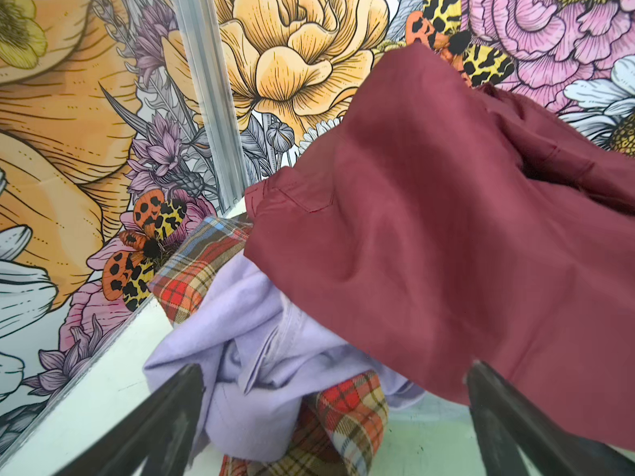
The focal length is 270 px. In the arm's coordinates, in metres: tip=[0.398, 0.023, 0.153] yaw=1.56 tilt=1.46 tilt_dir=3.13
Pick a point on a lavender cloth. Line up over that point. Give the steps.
Lavender cloth: pixel (269, 357)
Where the gripper would land: (334, 446)
Error right in the image ≈ -0.034 m
Error up in the image ≈ 0.035 m
Image right, in the arm's axes = (cos(yaw), sin(yaw)) = (cos(1.56), sin(1.56)) = (0.011, 1.000)
Image up, in the arm's axes = (-sin(yaw), cos(yaw)) = (-1.000, 0.011)
Move = error right · image right + error up · image up = -0.034 · (0.011, 1.000) + 0.035 · (-1.000, 0.011) = (-0.035, -0.034) m
Goal = tip + move = (0.398, 0.023) + (-0.035, -0.034) = (0.363, -0.011) m
Length of the move = √((-0.035)² + (-0.034)²) = 0.049 m
Lined up to begin with (within 0.02 m)? 0.049 ≥ 0.02, so no
